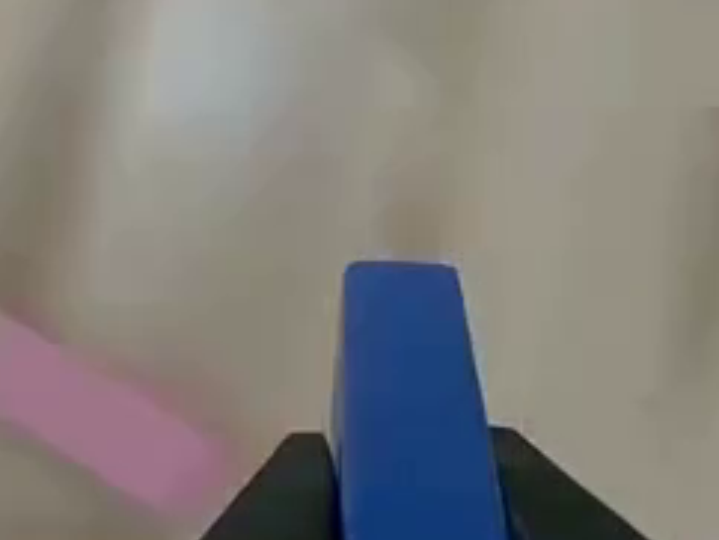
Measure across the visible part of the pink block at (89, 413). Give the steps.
Real span ≈ 2.4 cm
Edges: (66, 455), (110, 378)
Span in pixels = √((110 − 66)² + (455 − 378)²) = 89 px
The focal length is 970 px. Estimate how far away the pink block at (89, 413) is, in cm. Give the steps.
Distance from the camera = focal length × real span ÷ span in pixels = 970 × 2.4 ÷ 89 = 26.2 cm
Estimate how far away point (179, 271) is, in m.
0.266
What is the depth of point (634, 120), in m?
0.302
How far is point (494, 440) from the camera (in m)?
0.099
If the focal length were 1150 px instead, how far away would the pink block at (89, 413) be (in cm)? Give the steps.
Distance from the camera = focal length × real span ÷ span in pixels = 1150 × 2.4 ÷ 89 = 31.0 cm
